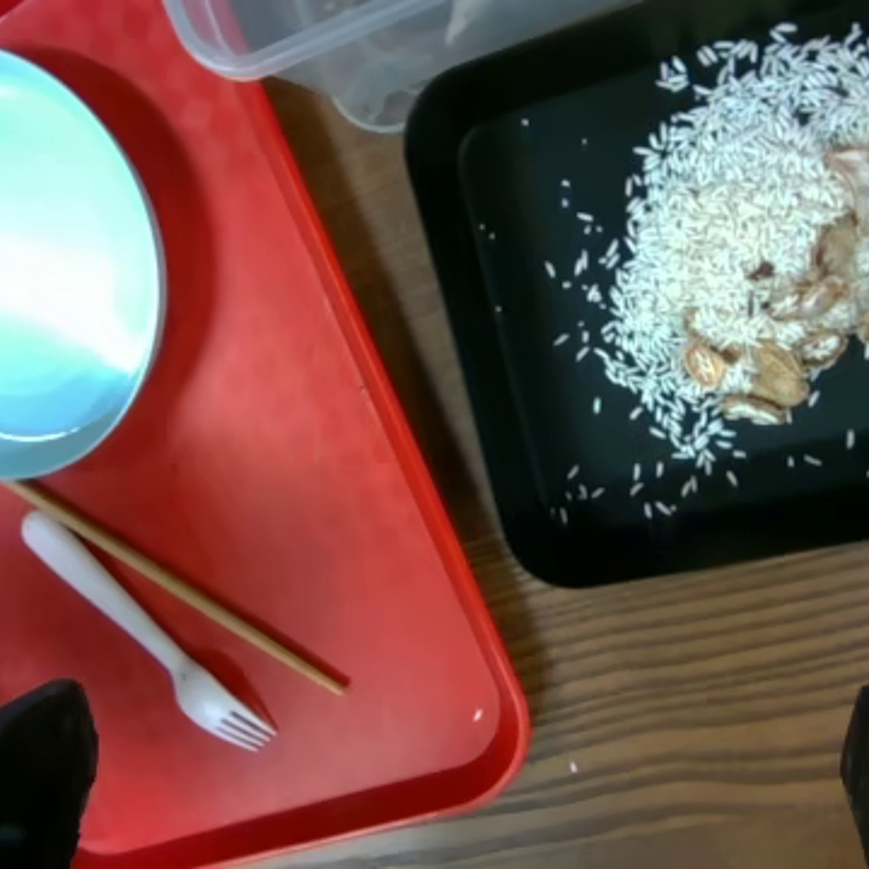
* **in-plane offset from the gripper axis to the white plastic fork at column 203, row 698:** left: 13 centimetres / down: 19 centimetres
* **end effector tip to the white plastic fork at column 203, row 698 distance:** 31 centimetres
